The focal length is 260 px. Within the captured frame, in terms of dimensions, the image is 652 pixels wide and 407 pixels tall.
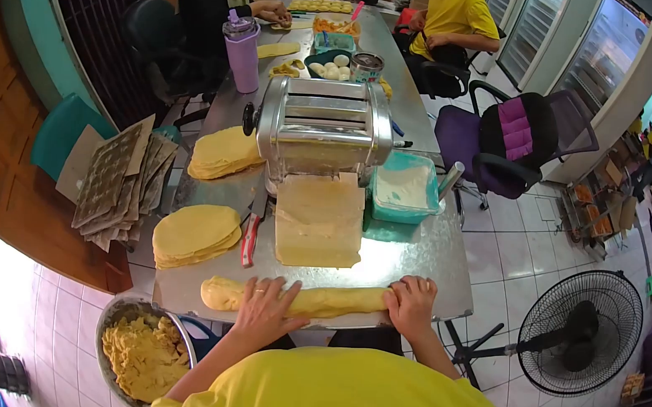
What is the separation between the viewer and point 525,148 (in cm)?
76.5

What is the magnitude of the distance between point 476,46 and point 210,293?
1368 mm

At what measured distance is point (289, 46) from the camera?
34.79 inches

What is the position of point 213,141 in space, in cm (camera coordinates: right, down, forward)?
(-27.1, -14.9, 56.3)

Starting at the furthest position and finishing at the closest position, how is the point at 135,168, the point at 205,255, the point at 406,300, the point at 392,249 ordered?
the point at 135,168 → the point at 392,249 → the point at 205,255 → the point at 406,300

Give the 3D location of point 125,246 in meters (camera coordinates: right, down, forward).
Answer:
(-1.002, 0.218, 0.980)

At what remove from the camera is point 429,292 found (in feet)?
1.464

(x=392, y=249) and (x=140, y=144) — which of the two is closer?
(x=392, y=249)

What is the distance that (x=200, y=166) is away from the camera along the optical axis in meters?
0.549

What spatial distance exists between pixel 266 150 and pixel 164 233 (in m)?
0.286

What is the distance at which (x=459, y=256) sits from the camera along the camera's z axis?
20.73 inches

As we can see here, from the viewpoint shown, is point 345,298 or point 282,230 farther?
point 282,230

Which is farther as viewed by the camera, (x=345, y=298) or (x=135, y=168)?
(x=135, y=168)

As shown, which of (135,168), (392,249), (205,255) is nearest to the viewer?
(205,255)

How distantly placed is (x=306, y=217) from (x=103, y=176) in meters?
0.753

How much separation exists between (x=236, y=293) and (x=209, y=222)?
0.514 feet

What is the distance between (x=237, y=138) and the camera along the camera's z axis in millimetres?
575

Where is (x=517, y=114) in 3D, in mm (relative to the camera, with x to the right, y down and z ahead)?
(884, -408, 887)

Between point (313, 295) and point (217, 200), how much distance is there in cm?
30.4

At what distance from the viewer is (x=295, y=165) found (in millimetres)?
513

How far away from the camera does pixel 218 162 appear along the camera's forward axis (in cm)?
54.9

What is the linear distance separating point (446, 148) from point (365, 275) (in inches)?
29.07

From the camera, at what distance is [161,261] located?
0.448m
